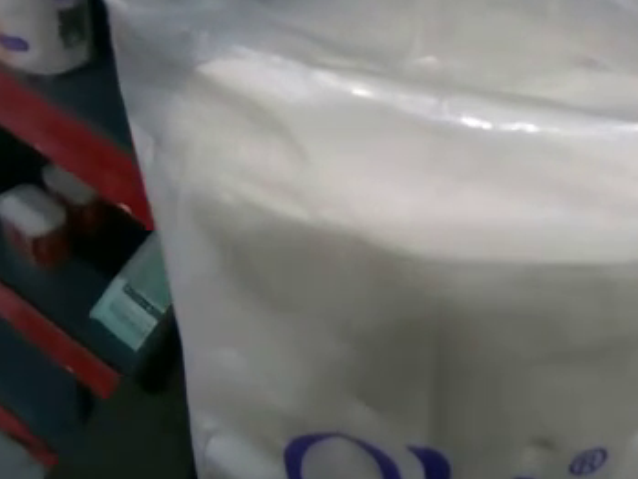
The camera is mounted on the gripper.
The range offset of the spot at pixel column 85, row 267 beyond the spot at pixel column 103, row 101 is 37.0 cm.
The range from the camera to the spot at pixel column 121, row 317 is 81.7 cm.
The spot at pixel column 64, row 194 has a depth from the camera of 88.4 cm.
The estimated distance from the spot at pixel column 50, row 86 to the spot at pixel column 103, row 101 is 4.7 cm.
